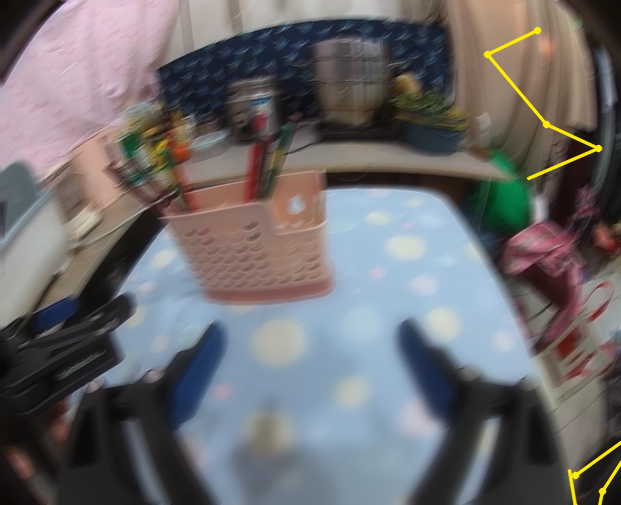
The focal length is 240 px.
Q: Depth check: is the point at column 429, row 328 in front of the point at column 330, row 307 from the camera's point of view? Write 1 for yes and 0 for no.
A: 1
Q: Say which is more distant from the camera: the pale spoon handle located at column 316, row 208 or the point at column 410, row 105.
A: It would be the point at column 410, row 105.
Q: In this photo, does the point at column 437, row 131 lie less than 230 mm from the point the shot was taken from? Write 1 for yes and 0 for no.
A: 0
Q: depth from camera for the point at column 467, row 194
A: I'd say 742 mm.
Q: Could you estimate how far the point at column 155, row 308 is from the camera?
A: Looks like 321 mm.
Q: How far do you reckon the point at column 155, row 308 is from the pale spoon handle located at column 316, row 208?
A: Around 295 mm, point to point.
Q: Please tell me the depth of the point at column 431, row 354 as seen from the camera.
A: Its depth is about 76 mm.
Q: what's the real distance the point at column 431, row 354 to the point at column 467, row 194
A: Best guess: 903 mm.
